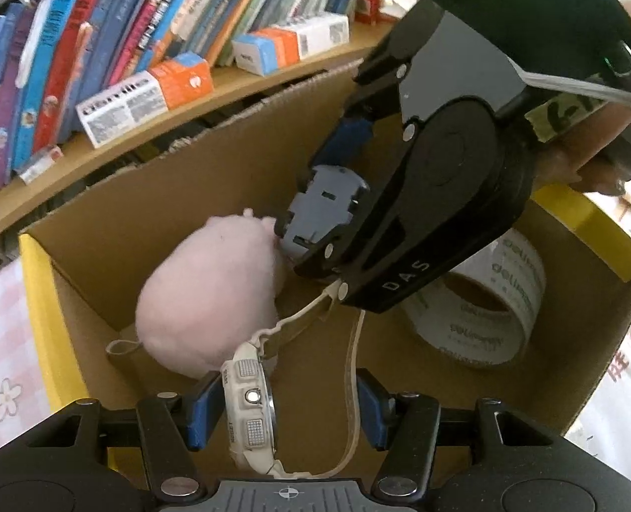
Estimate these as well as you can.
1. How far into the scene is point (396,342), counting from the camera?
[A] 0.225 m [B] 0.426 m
A
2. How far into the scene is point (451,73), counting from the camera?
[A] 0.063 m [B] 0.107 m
B
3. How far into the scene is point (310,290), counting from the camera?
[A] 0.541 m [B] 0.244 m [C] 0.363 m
B
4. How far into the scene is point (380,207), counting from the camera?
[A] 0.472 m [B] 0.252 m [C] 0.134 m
C
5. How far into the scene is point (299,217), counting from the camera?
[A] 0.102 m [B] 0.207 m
B
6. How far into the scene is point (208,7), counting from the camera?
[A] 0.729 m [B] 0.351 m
B
